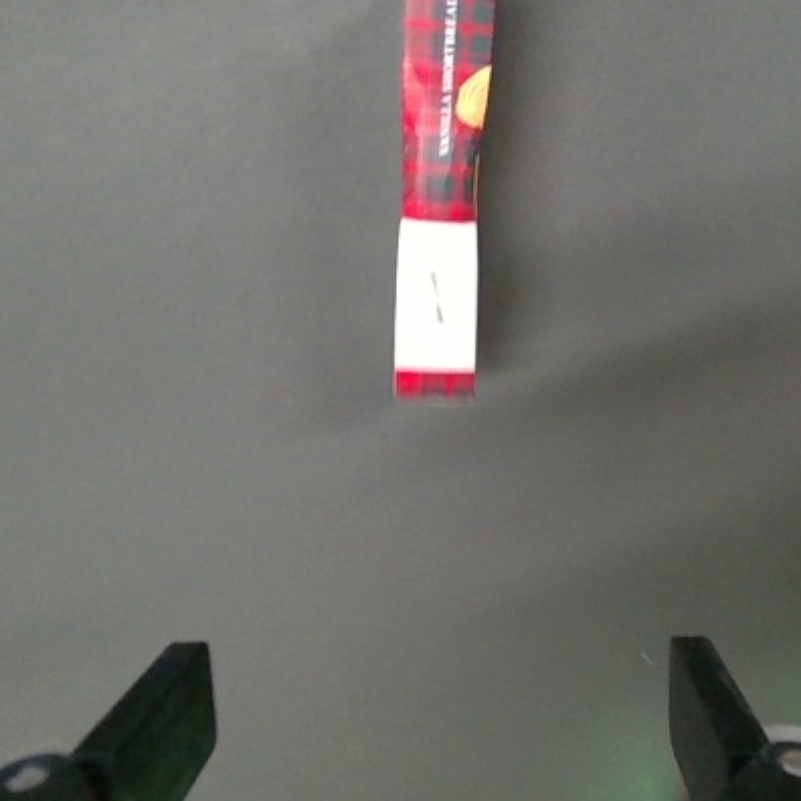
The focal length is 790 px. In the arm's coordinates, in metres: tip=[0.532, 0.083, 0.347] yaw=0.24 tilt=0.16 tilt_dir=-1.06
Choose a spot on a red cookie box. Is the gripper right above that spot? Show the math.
Red cookie box: at (443, 162)
Where the gripper would land: (444, 346)
Error right in the image ≈ 0.003 m
Error up in the image ≈ 0.088 m
Image right, in the arm's axes = (cos(yaw), sin(yaw)) = (cos(0.24), sin(0.24)) = (0.971, 0.238)
Image up, in the arm's axes = (-sin(yaw), cos(yaw)) = (-0.238, 0.971)
Move = error right × image right + error up × image up = 0.003 × (0.971, 0.238) + 0.088 × (-0.238, 0.971) = (-0.018, 0.086) m
Goal = tip + move = (0.532, 0.083) + (-0.018, 0.086) = (0.514, 0.169) m
Distance to move = √((-0.018)² + 0.086²) = 0.088 m
Lined up (within 0.02 m)? 0.088 ≥ 0.02, so no
